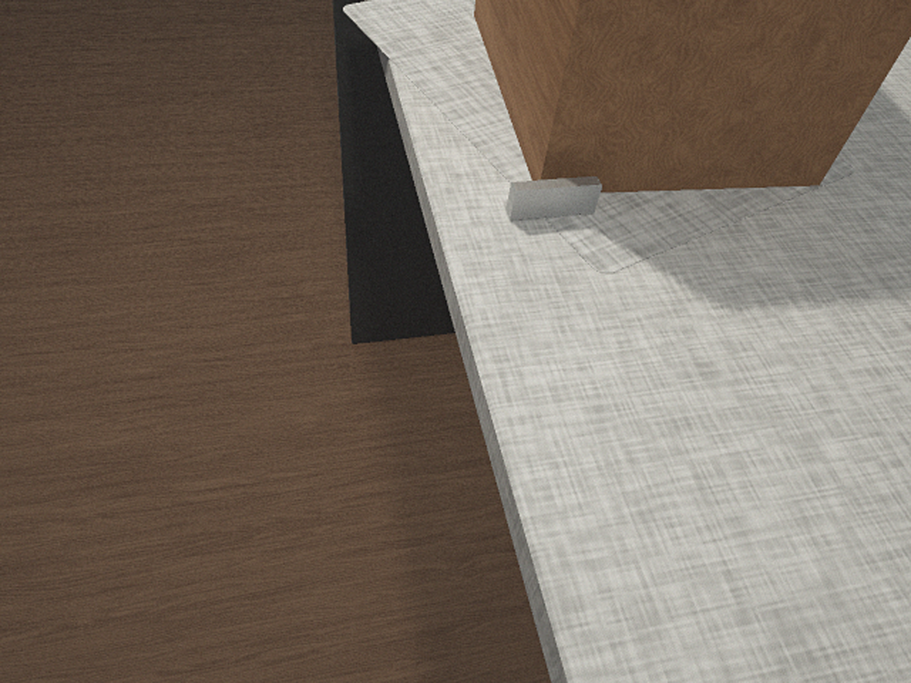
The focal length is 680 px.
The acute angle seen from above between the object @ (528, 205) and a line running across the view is 12 degrees.
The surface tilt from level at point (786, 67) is 90 degrees.
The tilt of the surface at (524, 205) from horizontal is 90 degrees.
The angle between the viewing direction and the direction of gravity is 39 degrees.
